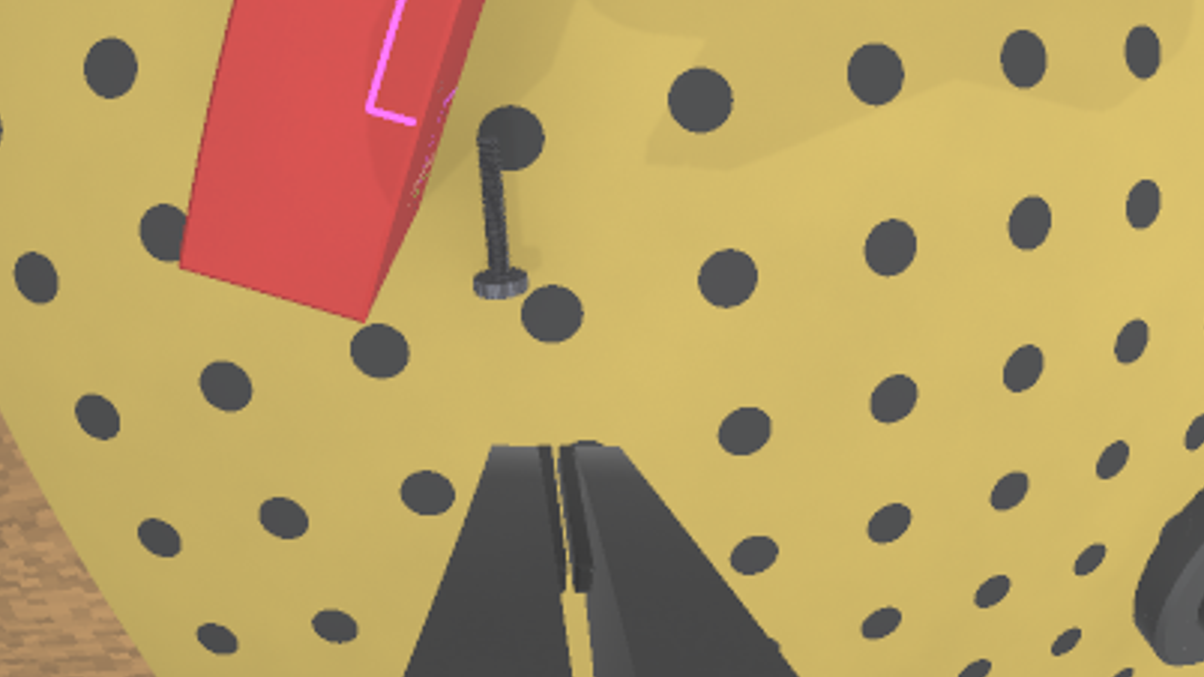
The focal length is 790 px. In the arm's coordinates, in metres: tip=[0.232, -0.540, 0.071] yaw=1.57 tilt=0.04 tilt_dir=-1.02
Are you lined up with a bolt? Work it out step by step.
Bolt: pixel (498, 271)
Spot straight below the gripper: (541, 288)
Offset right in the image ≈ -0.009 m
Offset up in the image ≈ 0.007 m
Image right, in the arm's axes = (cos(yaw), sin(yaw)) = (cos(1.57), sin(1.57)) = (0.001, 1.000)
Image up, in the arm's axes = (-sin(yaw), cos(yaw)) = (-1.000, 0.001)
Move = offset right × image right + offset up × image up = -0.009 × (0.001, 1.000) + 0.007 × (-1.000, 0.001) = (-0.007, -0.009) m
Target = tip + move = (0.232, -0.540) + (-0.007, -0.009) = (0.225, -0.549) m
Length of the move = √((-0.007)² + (-0.009)²) = 0.011 m
Lined up (within 0.02 m)? 0.011 < 0.02, so yes
